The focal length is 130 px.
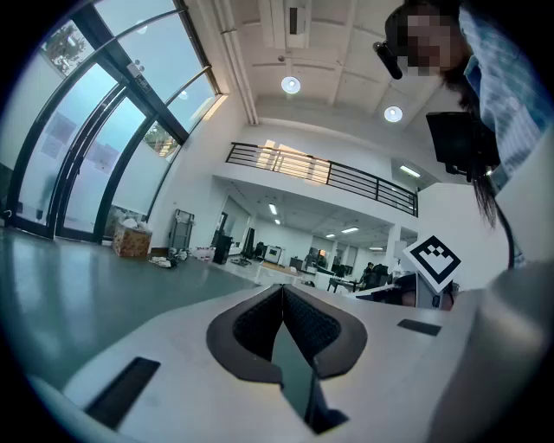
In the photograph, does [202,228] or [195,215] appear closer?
[195,215]

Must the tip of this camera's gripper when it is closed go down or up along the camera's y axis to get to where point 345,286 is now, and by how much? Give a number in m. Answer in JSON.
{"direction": "down", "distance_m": 1.583}

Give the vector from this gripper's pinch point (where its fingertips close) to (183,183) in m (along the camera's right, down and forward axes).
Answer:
(-2.215, -0.908, 2.462)

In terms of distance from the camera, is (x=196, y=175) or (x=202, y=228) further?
(x=202, y=228)

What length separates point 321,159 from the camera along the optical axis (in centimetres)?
345.7

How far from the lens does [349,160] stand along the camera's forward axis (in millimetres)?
3467

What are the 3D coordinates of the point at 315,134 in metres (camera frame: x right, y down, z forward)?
(1.171, -2.811, 3.725)

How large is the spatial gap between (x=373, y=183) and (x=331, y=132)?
2061 mm

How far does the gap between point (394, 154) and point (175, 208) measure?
6.49 meters

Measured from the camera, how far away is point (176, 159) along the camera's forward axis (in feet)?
7.56

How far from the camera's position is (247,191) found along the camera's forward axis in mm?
4897

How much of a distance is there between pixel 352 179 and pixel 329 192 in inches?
38.35

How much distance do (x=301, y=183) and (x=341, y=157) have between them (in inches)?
65.11

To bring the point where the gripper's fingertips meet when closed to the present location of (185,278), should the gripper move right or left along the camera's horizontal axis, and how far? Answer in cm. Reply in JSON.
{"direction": "left", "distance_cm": 159.8}

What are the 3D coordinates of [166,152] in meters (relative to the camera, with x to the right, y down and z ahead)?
(-2.409, -1.457, 2.086)

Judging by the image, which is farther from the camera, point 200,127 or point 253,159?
point 253,159

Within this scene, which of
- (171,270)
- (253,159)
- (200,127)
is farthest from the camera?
(253,159)

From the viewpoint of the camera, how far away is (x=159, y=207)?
2119mm

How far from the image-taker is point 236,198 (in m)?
5.54

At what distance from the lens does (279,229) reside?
7.83 metres

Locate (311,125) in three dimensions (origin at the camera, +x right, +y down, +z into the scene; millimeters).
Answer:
(993, -3010, 3506)

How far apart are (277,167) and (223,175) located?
60.84 inches

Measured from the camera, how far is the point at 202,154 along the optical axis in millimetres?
2829

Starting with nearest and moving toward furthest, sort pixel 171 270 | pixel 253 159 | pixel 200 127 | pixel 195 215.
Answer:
1. pixel 171 270
2. pixel 200 127
3. pixel 195 215
4. pixel 253 159

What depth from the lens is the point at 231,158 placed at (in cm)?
374.2

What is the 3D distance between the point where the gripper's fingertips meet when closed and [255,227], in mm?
8167

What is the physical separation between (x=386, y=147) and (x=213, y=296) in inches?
229.14
